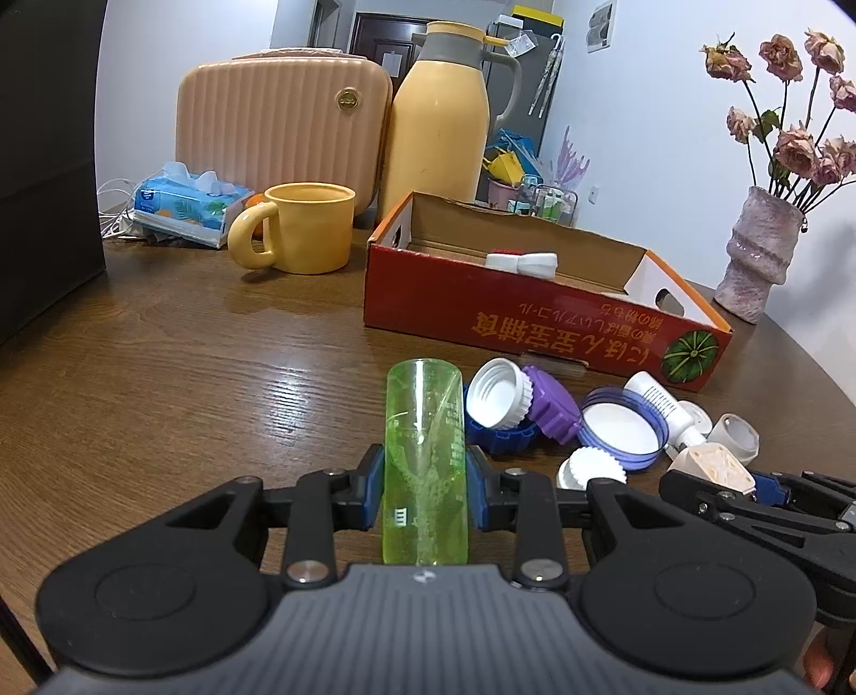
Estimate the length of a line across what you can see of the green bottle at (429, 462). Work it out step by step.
Physical span ≈ 2.8 cm
Endpoints: (384, 462), (465, 462)
Apparent span = 465 − 384 = 81 px
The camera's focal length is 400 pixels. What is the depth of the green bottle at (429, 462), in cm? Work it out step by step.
Depth = focal length × physical span ÷ apparent span = 400 × 2.8 ÷ 81 = 13.8 cm
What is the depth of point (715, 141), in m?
0.848
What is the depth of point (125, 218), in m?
0.387
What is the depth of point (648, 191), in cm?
126.1
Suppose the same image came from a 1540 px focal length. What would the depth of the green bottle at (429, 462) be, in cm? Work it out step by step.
Depth = focal length × physical span ÷ apparent span = 1540 × 2.8 ÷ 81 = 53.2 cm
